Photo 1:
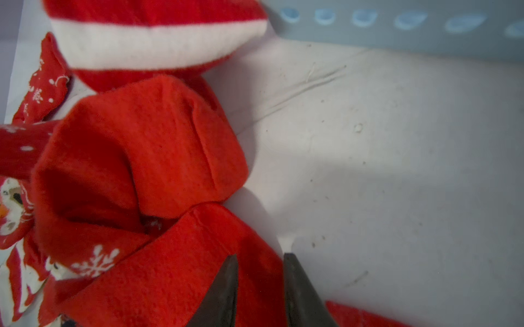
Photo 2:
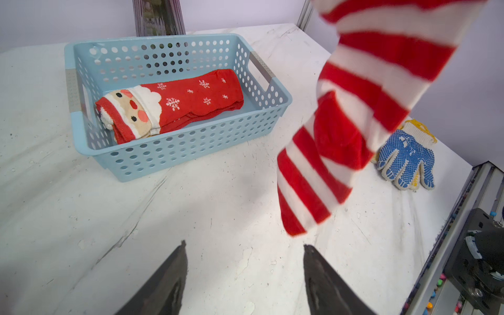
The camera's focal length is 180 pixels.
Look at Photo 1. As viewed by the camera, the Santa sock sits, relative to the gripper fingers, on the left.
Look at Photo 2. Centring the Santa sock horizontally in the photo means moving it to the right.
